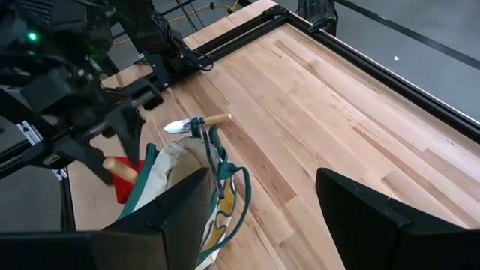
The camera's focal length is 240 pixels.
**Question:** I'd like the distance from the camera to the wooden handle at column 114, row 166. (Unit: cm) Answer in a sentence.
**Answer:** The distance between the lens and the wooden handle at column 114, row 166 is 31.3 cm.

**Question:** How far to the left or right of where the gripper is pointing is the wooden handle at column 114, row 166 (cm)? Answer in a sentence.
**Answer:** The left/right gap between the gripper fingers and the wooden handle at column 114, row 166 measures 18.1 cm to the left.

